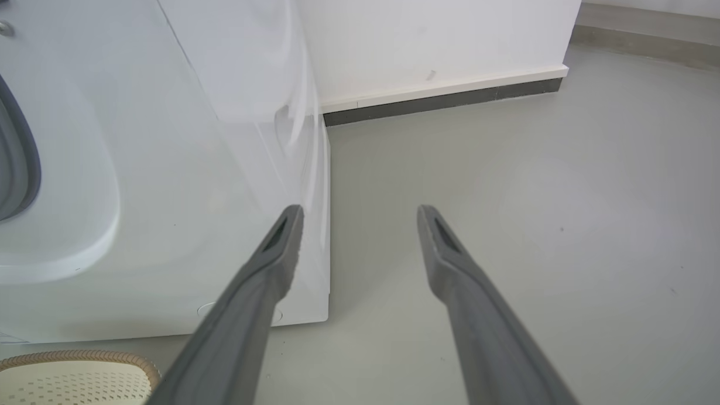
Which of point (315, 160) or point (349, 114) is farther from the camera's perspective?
point (349, 114)

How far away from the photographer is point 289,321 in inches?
17.65

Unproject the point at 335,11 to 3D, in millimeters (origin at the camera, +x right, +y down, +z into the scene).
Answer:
(-58, -457, 674)

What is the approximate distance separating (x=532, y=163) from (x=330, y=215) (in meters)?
0.474

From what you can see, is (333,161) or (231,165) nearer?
(231,165)

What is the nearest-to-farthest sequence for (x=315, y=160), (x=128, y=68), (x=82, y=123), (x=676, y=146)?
(x=128, y=68), (x=82, y=123), (x=315, y=160), (x=676, y=146)

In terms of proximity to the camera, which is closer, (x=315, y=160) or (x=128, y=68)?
(x=128, y=68)

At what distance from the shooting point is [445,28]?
2.311 ft

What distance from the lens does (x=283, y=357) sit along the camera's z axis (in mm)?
449

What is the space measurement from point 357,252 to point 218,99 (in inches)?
16.63

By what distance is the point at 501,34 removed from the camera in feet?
2.364

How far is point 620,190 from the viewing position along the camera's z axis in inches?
22.45

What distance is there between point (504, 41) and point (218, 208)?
32.03 inches

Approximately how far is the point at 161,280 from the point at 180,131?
8.76 inches

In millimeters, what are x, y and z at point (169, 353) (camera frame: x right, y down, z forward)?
(-307, 244, 454)

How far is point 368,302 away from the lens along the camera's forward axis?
19.44 inches

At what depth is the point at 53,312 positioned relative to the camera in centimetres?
37.3

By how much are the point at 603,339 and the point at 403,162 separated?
50.0 cm

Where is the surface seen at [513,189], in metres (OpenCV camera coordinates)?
(0.324, -0.027, 0.614)

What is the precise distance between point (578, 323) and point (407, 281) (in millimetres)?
257

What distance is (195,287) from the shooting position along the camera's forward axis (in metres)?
0.341

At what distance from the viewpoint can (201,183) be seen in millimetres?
221

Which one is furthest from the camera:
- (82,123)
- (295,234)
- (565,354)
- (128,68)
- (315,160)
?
(315,160)
